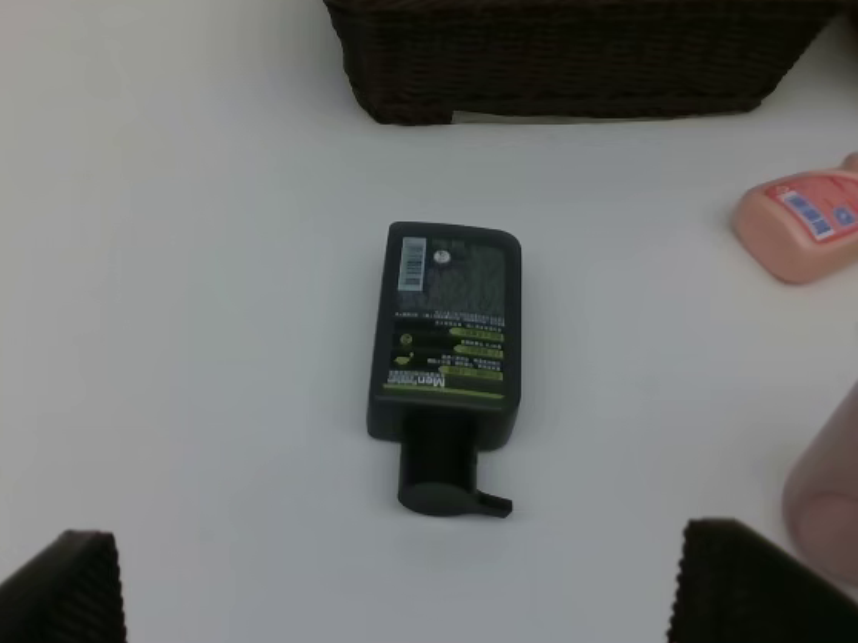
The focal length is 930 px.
> Where is the dark green pump bottle at pixel (446,329) left-right relative to the gripper fingers, and how far?
Roughly 3.0 cm to the right.
> If I'm looking through this camera, how far away is the dark green pump bottle at pixel (446,329)?
40.6 cm from the camera.
